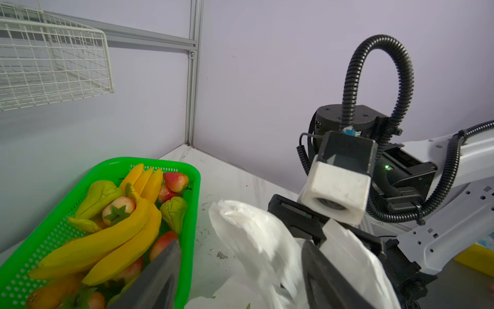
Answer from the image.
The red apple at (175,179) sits 0.428 m from the gripper's fingertips.
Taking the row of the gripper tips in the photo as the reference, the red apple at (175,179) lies above it.
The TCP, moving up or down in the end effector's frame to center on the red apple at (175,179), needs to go 0.191 m down.
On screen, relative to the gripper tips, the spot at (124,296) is lower.
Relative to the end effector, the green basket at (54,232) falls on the left.
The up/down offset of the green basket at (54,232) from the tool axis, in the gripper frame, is 0.171 m down.
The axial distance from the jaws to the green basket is 0.160 m.
